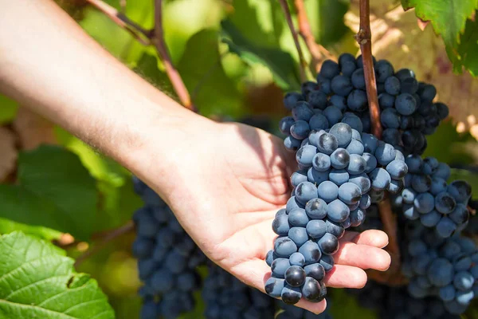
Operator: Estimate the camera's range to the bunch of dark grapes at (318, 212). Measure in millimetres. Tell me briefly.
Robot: I'd say 550 mm.
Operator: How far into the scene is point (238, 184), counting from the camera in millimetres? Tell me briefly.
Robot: Around 643 mm.
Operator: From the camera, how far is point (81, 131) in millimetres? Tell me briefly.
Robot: 650 mm from the camera.
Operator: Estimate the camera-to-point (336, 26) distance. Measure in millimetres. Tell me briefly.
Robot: 802 mm, roughly.
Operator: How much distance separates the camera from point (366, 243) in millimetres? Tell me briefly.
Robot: About 583 mm.
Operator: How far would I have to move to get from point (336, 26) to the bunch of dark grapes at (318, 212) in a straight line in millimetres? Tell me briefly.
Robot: 303 mm or so.
